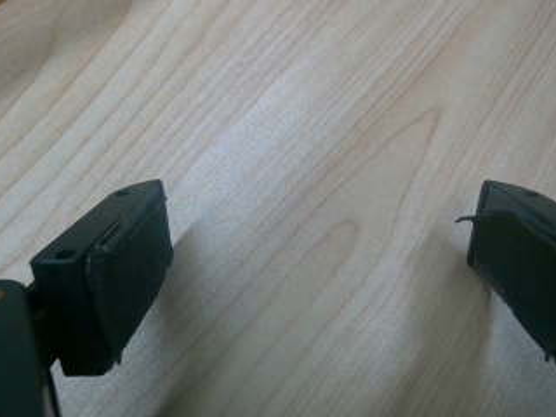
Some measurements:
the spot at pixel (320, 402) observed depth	0.086 meters
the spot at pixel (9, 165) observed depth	0.115 meters
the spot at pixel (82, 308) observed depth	0.062 meters
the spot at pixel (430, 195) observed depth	0.107 meters
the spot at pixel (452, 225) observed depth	0.103 meters
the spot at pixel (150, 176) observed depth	0.113 meters
